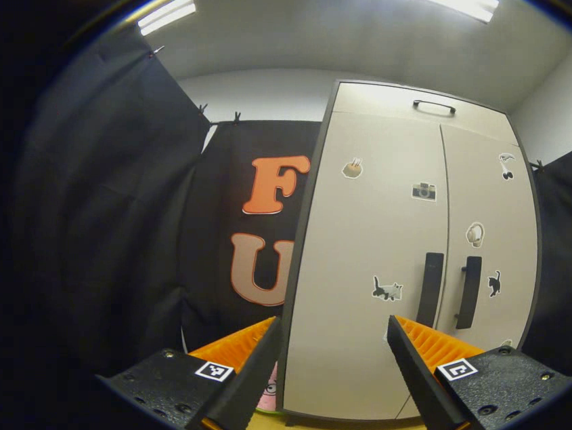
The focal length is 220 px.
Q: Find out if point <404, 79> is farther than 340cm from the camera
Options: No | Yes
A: No
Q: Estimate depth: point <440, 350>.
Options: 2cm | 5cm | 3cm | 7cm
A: 7cm
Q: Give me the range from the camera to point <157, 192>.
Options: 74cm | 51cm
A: 74cm
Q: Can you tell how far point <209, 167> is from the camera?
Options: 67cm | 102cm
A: 102cm
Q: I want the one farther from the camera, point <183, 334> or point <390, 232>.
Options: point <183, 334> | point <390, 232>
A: point <183, 334>
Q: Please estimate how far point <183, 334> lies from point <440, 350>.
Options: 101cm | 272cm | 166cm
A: 101cm
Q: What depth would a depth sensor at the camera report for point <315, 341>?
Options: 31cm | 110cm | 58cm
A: 31cm
